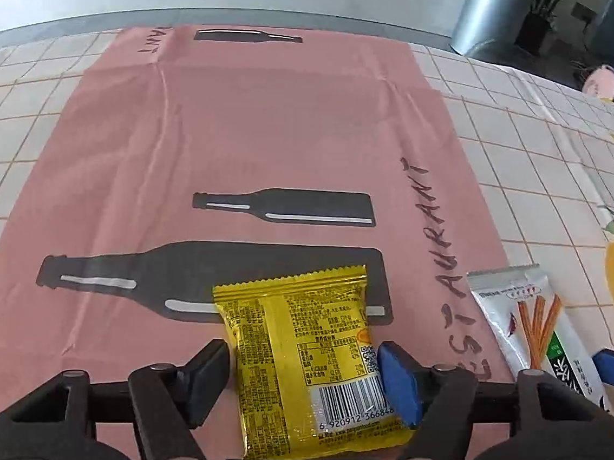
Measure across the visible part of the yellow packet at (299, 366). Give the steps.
Physical size ≈ 5.3 cm
Opposite edges: (236, 379), (374, 352)
Apparent size = √((374 - 236)² + (379 - 352)²) = 141 px
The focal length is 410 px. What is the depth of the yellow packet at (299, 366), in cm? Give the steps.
Distance = focal length × physical size / apparent size = 410 × 5.3 / 141 = 15.4 cm
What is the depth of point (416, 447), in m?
0.066
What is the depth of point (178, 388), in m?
0.101
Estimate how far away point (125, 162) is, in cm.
22.7
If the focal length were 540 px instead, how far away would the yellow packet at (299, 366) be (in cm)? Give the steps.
Distance = focal length × physical size / apparent size = 540 × 5.3 / 141 = 20.3 cm
